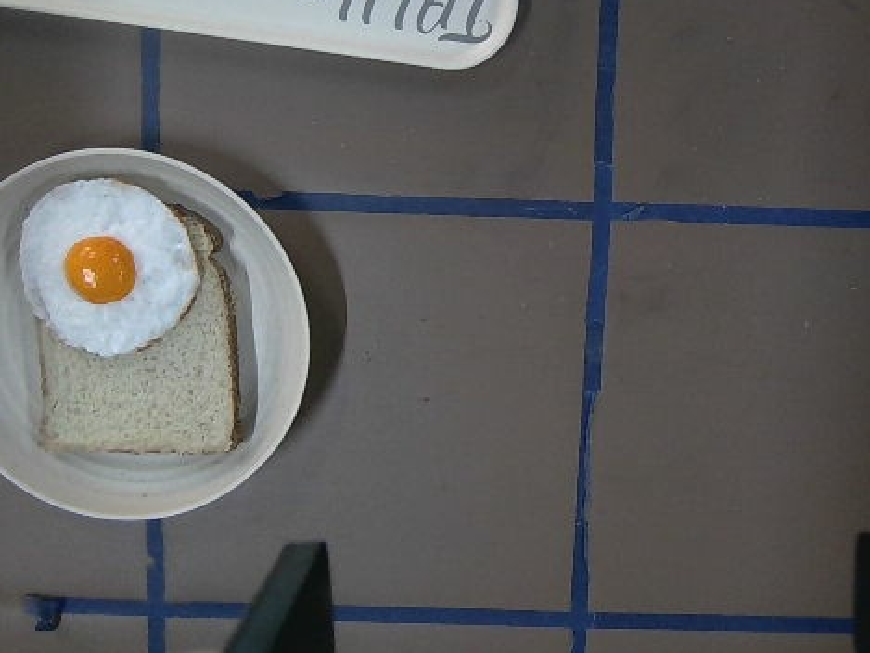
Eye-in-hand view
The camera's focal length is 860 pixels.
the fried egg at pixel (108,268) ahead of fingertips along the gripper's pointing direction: 28 centimeters
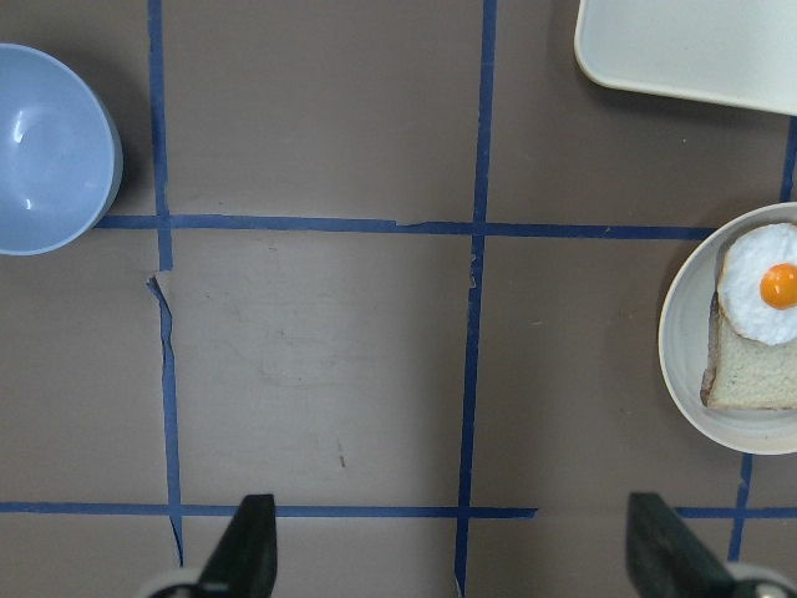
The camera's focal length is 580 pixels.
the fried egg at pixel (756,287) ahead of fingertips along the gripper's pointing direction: 28 centimeters
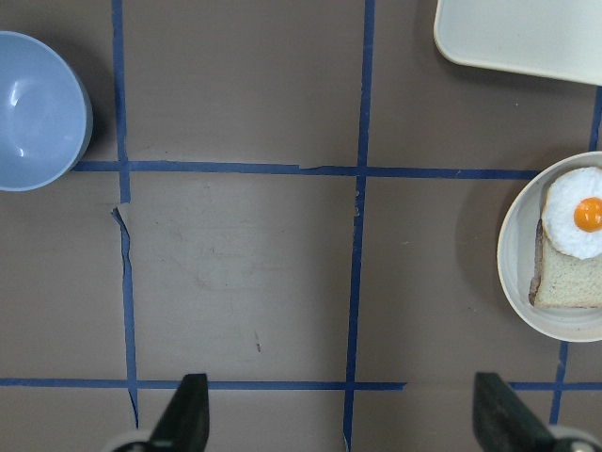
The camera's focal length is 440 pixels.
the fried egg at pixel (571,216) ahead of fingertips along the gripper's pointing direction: 28 centimeters
